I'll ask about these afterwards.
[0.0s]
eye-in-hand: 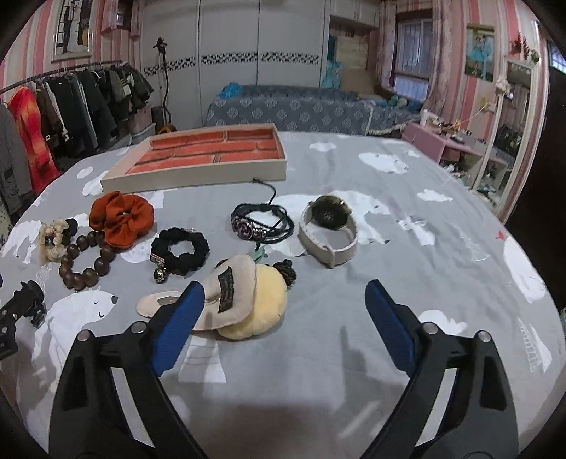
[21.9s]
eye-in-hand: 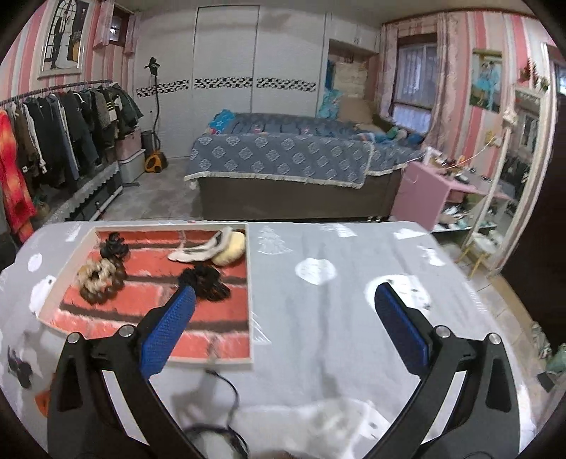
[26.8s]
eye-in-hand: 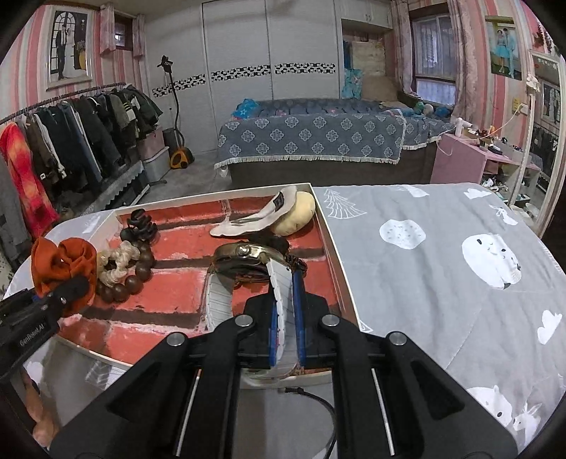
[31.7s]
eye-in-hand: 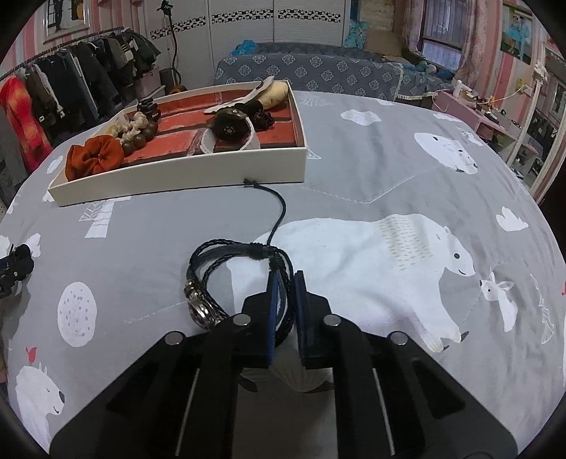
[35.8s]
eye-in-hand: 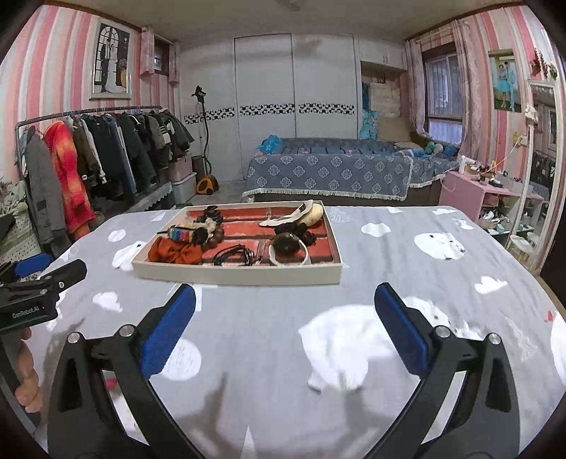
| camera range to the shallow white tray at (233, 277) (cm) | 28.9 |
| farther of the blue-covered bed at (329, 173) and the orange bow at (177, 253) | blue-covered bed |
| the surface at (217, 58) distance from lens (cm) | 271.1 |
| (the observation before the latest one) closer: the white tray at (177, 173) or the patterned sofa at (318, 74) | white tray |
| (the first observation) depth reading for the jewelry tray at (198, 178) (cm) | 31.1 |
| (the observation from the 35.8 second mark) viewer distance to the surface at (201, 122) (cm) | 320.8 |
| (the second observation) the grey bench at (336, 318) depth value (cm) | 25.3 |
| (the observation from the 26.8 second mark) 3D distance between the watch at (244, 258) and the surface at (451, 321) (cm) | 18.2 |
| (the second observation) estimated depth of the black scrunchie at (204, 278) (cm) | 26.6 |
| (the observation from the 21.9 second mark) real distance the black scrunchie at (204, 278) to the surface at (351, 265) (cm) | 22.4 |
